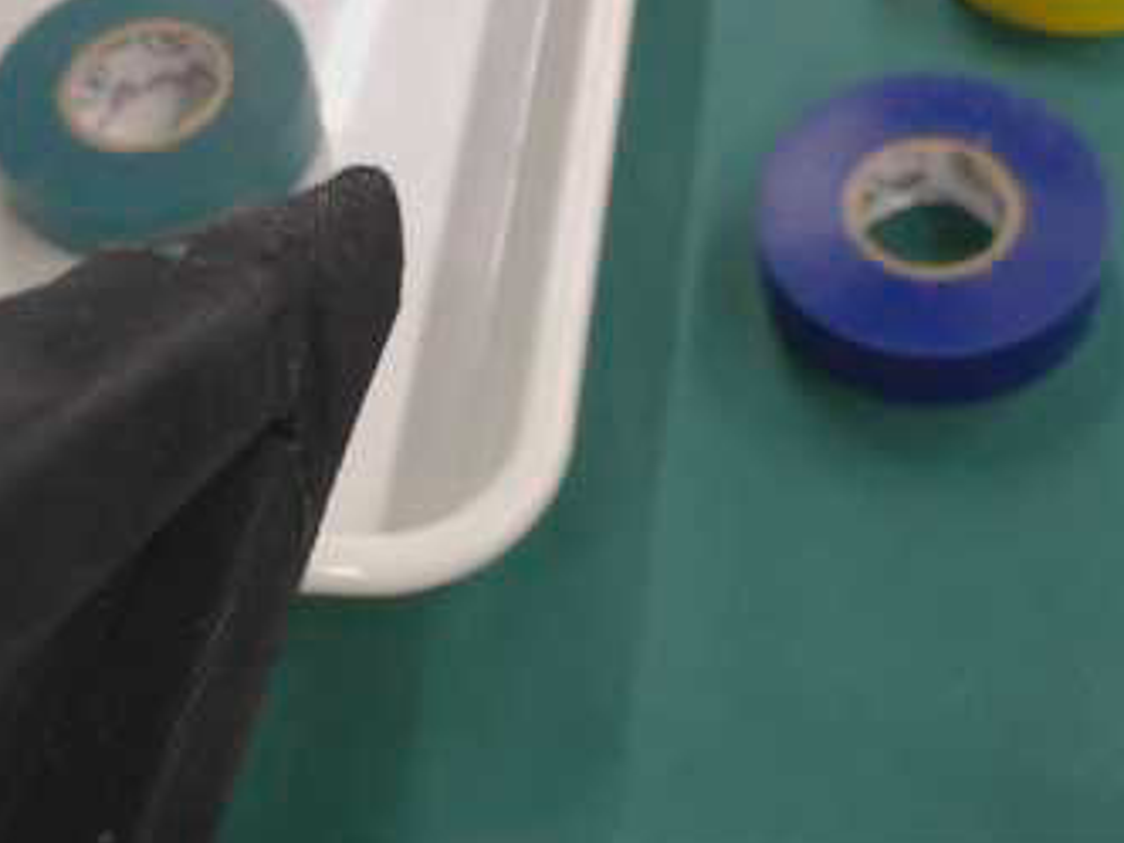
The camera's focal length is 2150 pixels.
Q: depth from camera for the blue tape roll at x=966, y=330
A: 431 millimetres
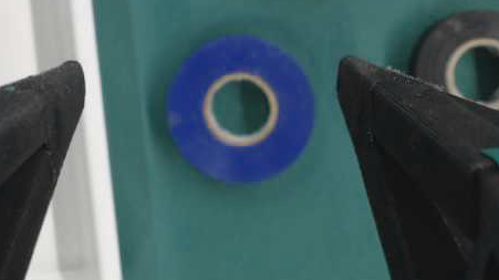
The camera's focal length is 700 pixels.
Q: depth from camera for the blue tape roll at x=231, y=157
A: 359 millimetres
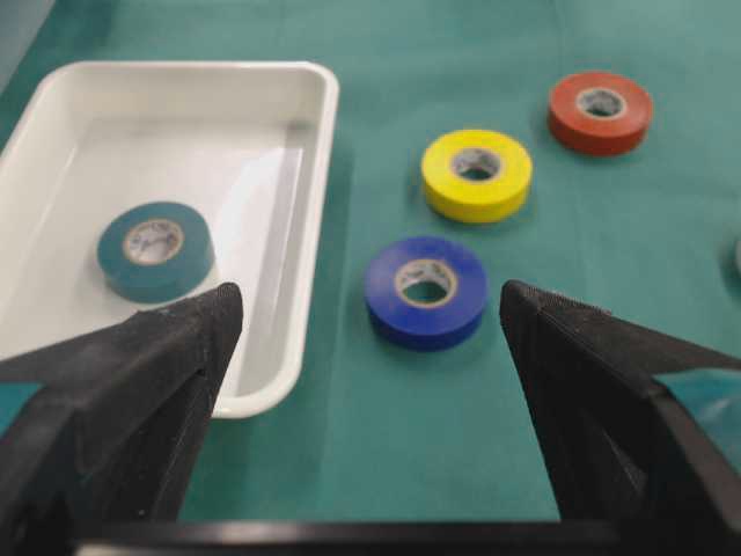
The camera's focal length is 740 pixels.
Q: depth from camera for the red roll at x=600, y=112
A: 549 millimetres
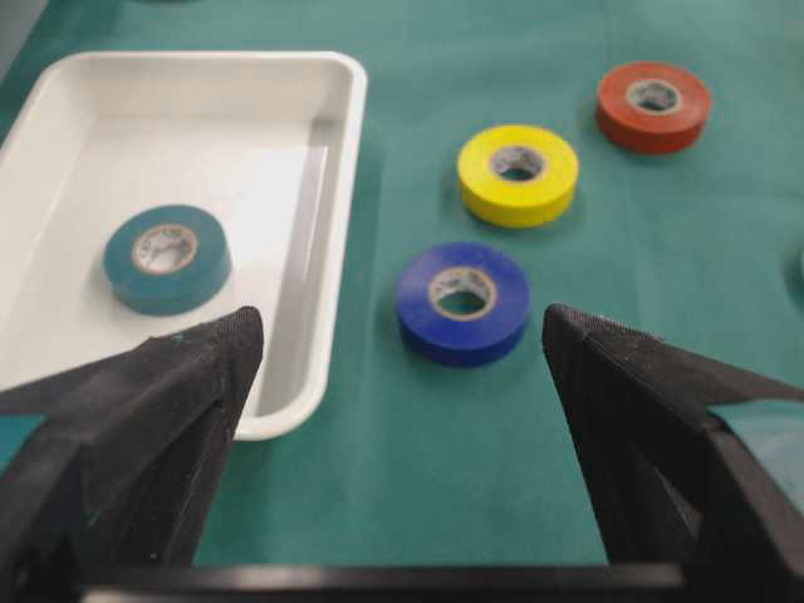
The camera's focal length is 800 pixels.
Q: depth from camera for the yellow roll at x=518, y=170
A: 523 millimetres
